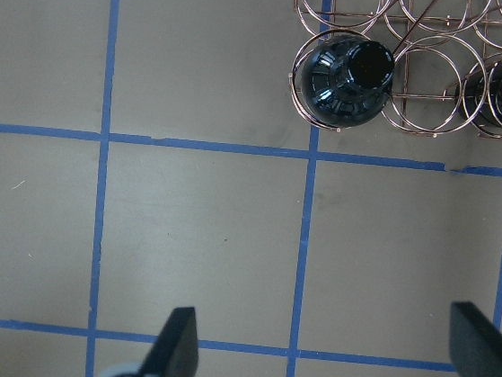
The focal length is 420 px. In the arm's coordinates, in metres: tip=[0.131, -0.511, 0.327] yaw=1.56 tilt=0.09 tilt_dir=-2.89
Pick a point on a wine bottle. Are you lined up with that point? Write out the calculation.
Wine bottle: pixel (347, 71)
Where the gripper would land: (307, 209)
Gap right in the image ~ 0.020 m
Gap up in the image ~ 0.107 m
Image right, in the arm's axes = (cos(yaw), sin(yaw)) = (cos(1.56), sin(1.56)) = (0.011, 1.000)
Image up, in the arm's axes = (-sin(yaw), cos(yaw)) = (-1.000, 0.011)
Move = gap right * image right + gap up * image up = 0.020 * (0.011, 1.000) + 0.107 * (-1.000, 0.011) = (-0.107, 0.021) m
Goal = tip + move = (0.131, -0.511) + (-0.107, 0.021) = (0.024, -0.490) m
Length of the move = sqrt((-0.107)**2 + 0.021**2) = 0.109 m
Lined up (within 0.02 m)? 0.109 >= 0.02, so no
